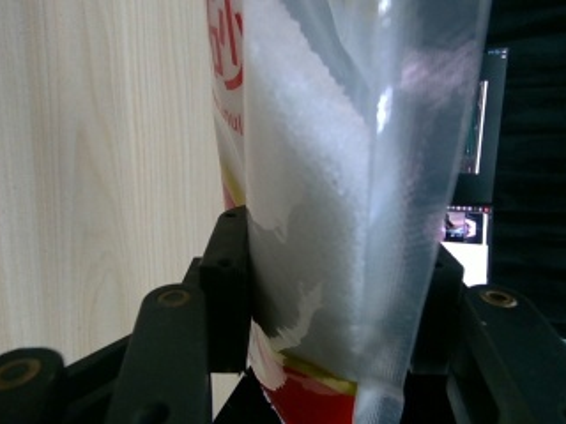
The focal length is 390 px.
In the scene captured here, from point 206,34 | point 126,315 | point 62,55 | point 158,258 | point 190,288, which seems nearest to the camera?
point 190,288

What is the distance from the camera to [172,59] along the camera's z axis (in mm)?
302

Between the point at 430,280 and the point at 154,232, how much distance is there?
0.25m

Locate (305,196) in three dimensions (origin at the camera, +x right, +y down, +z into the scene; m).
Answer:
(0.004, -0.003, 0.067)

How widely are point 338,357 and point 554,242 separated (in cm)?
194.5

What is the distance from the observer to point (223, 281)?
0.253 feet

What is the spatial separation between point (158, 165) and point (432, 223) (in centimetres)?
25.7

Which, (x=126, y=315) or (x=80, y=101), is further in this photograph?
(x=126, y=315)

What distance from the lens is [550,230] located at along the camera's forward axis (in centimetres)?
163.3

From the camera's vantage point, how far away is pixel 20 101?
0.18m

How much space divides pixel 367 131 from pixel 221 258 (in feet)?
0.13

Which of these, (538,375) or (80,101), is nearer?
(538,375)

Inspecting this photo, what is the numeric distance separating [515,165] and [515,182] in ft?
0.24

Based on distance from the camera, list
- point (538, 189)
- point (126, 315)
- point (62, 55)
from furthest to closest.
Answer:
point (538, 189) > point (126, 315) > point (62, 55)

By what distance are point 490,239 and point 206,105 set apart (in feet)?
4.71

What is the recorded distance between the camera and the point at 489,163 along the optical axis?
1.41 m

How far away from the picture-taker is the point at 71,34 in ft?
0.68

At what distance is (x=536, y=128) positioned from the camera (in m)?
1.55

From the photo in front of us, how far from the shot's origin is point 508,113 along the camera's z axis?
1.55 m

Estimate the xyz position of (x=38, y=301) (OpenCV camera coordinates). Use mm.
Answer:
(-125, 46, 194)

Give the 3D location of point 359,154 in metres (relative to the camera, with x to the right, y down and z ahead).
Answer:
(0.012, -0.009, 0.061)

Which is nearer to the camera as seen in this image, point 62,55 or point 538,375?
point 538,375

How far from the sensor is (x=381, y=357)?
75 millimetres
